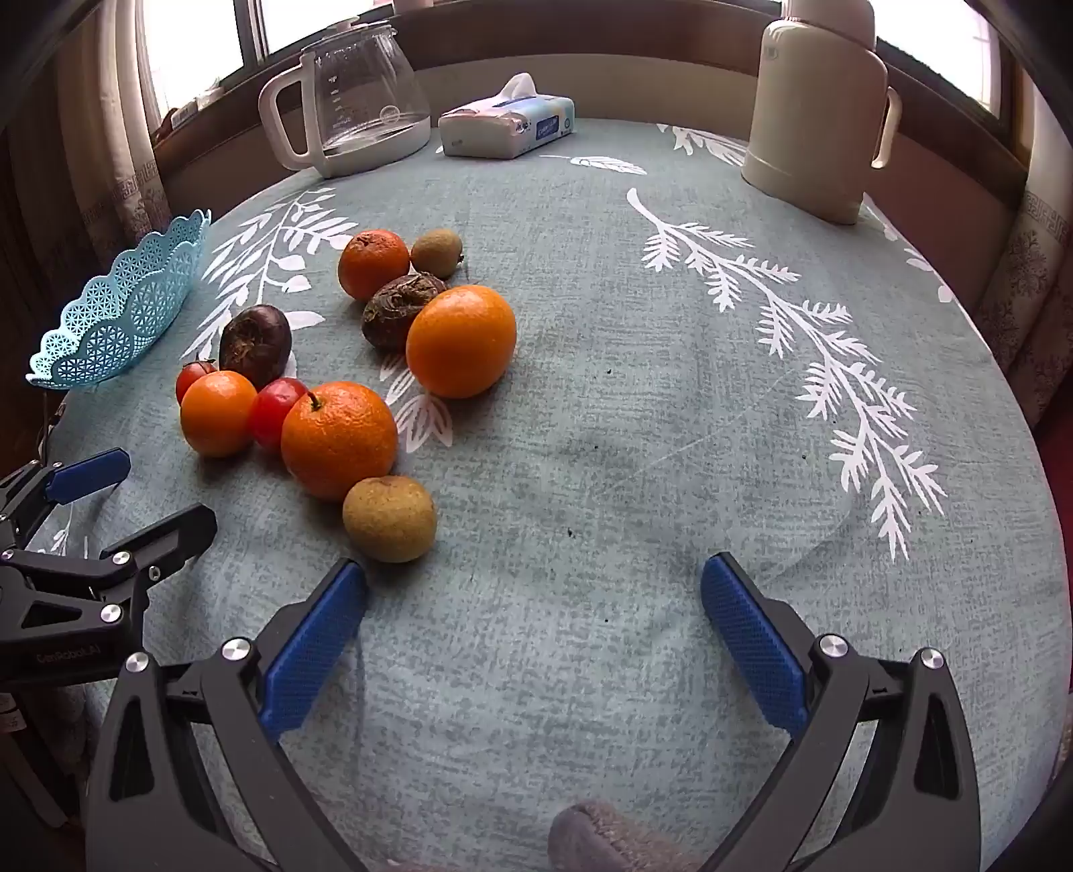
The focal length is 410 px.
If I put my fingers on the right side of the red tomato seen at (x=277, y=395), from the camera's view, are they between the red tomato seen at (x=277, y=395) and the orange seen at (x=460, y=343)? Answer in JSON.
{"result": "yes"}
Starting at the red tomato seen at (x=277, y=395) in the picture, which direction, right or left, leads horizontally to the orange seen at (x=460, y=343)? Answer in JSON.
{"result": "right"}
